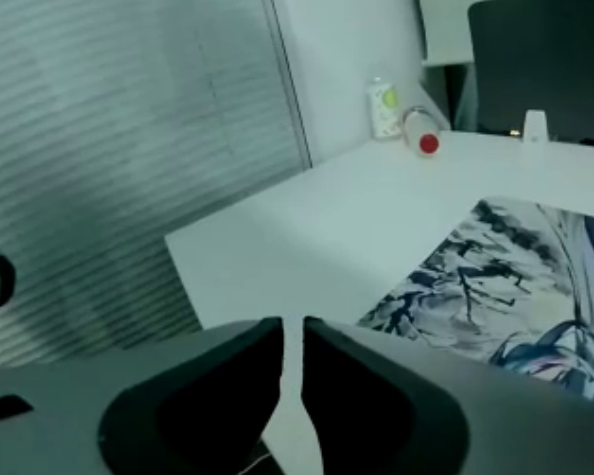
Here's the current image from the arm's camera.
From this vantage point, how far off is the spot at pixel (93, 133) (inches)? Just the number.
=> 14.7
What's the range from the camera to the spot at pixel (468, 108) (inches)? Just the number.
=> 36.6
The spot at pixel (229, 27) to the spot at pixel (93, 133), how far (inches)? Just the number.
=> 12.0
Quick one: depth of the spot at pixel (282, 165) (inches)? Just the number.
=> 22.8
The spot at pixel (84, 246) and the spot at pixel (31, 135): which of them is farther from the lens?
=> spot at pixel (84, 246)
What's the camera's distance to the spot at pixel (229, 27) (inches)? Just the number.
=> 16.5
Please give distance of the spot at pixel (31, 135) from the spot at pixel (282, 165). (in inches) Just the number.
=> 18.1
